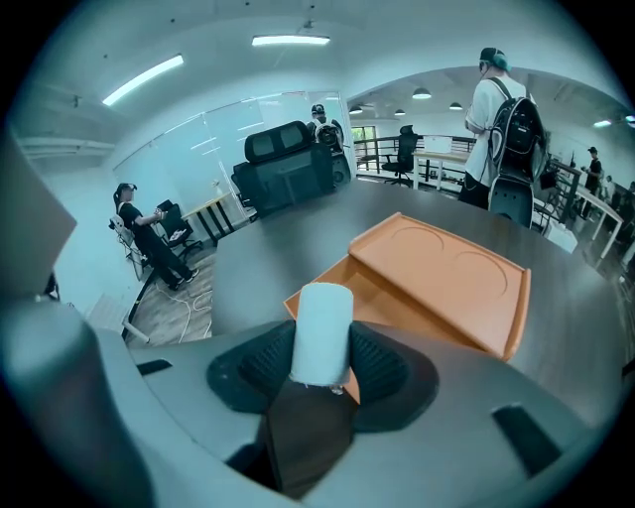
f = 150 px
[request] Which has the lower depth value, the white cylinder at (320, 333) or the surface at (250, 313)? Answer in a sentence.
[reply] Of the surface at (250, 313) and the white cylinder at (320, 333), the one nearer the lens is the white cylinder at (320, 333).
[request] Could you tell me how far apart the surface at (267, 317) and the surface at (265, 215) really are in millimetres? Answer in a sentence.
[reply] The direct distance between the surface at (267, 317) and the surface at (265, 215) works out to 653 millimeters.
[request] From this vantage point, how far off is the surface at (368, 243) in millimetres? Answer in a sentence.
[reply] The camera sees the surface at (368, 243) at a depth of 238 millimeters.
